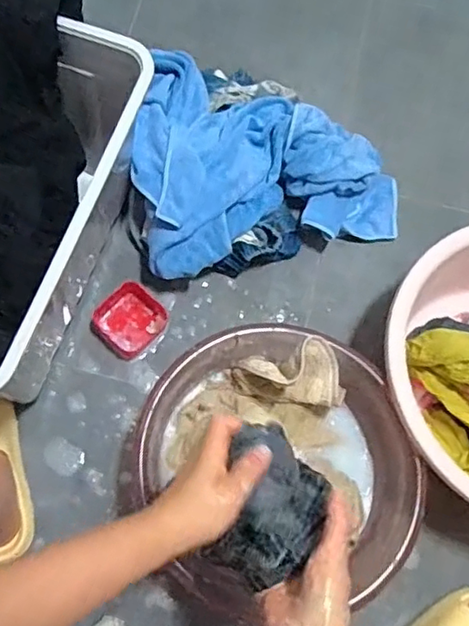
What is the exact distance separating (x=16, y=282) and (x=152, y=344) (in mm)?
256

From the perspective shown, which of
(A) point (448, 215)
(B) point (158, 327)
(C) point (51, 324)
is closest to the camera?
(C) point (51, 324)

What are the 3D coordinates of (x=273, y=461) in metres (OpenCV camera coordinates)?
(0.029, 0.126, 0.495)

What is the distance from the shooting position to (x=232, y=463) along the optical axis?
48.1 cm

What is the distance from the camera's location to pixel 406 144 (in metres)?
1.007

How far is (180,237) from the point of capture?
0.785 m

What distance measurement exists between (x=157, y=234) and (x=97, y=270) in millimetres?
130

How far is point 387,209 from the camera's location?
3.065ft

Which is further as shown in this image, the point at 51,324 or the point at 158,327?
the point at 158,327

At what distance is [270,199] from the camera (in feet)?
2.878

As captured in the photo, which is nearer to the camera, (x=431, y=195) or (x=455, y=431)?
(x=455, y=431)

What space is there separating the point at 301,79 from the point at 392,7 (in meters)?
0.238

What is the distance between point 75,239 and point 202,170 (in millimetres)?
265

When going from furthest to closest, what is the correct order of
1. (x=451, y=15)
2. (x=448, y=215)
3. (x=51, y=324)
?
(x=451, y=15) > (x=448, y=215) > (x=51, y=324)

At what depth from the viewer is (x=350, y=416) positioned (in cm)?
78.9

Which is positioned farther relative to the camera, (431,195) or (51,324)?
(431,195)

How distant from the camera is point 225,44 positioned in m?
1.022

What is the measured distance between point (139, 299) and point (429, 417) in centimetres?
43.6

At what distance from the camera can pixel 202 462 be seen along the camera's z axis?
464mm

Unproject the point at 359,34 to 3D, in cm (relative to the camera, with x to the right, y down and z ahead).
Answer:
(21.4, -49.3, 106.4)

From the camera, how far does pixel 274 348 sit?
33.54 inches

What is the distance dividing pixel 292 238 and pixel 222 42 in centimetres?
40.1

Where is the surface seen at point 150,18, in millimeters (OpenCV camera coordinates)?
(-154, -518, 1008)
